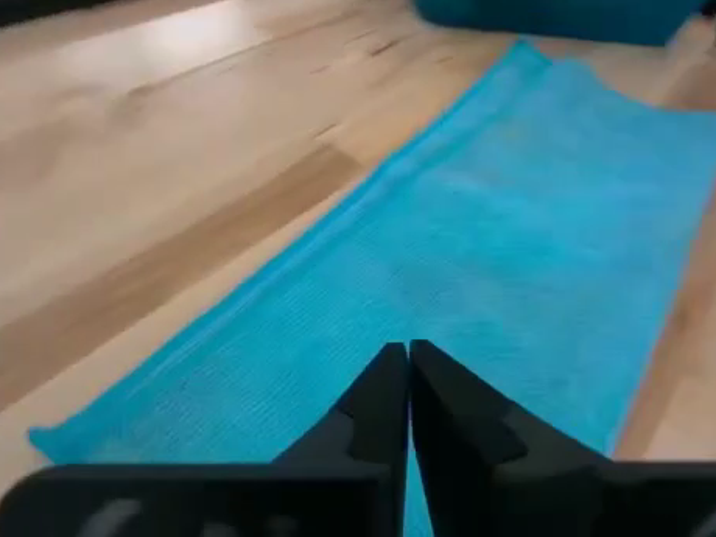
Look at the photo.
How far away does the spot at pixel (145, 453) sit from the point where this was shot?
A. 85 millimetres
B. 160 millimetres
B. 160 millimetres
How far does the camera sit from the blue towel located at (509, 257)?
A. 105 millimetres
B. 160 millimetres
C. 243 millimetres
C. 243 millimetres
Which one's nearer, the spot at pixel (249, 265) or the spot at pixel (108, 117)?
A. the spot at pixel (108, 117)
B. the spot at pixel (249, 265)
B. the spot at pixel (249, 265)
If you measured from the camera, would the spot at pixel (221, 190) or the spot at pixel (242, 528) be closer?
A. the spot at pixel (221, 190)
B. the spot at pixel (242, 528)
B. the spot at pixel (242, 528)
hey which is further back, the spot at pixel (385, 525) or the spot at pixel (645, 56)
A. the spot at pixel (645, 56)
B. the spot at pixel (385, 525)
A. the spot at pixel (645, 56)
